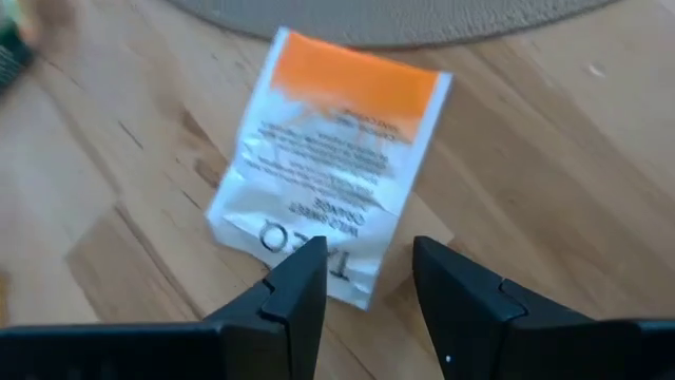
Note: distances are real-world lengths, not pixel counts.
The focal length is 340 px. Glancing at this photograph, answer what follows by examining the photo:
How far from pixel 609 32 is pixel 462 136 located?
5.0 cm

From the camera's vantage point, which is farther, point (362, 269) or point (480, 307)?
point (362, 269)

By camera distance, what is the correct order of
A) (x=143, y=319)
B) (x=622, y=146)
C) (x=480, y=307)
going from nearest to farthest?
1. (x=480, y=307)
2. (x=622, y=146)
3. (x=143, y=319)

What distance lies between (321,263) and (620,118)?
94 mm

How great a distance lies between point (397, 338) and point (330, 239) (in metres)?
0.04

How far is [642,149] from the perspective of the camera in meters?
0.09

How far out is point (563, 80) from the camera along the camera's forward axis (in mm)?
100

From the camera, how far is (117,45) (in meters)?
0.15

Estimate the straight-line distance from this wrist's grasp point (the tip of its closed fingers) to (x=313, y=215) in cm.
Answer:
2.4

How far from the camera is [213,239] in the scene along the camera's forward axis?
128mm

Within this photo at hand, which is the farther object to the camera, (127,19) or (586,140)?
(127,19)

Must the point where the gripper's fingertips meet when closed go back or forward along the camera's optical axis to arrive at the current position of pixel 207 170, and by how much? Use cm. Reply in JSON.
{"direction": "forward", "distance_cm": 2.1}

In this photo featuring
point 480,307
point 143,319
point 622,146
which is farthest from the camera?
point 143,319

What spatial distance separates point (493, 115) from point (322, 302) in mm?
76

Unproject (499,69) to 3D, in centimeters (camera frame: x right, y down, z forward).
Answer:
(4.8, -3.8, 10.5)

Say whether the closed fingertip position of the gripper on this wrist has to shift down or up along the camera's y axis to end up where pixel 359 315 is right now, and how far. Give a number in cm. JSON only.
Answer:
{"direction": "down", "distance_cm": 2.2}

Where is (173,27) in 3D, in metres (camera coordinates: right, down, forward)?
(-0.070, -0.067, 0.138)

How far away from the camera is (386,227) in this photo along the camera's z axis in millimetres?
110

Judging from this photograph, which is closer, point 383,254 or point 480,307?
point 480,307

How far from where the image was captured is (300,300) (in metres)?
0.07

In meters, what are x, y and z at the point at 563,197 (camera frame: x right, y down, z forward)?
(0.064, 0.002, 0.099)

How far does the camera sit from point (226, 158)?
0.13m

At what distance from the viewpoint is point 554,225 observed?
9.9 cm

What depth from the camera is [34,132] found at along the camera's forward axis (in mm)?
155

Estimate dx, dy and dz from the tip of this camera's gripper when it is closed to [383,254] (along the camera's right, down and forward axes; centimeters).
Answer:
(0.2, 0.2, 0.1)

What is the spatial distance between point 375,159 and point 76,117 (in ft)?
0.45

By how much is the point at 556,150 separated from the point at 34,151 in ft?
0.70
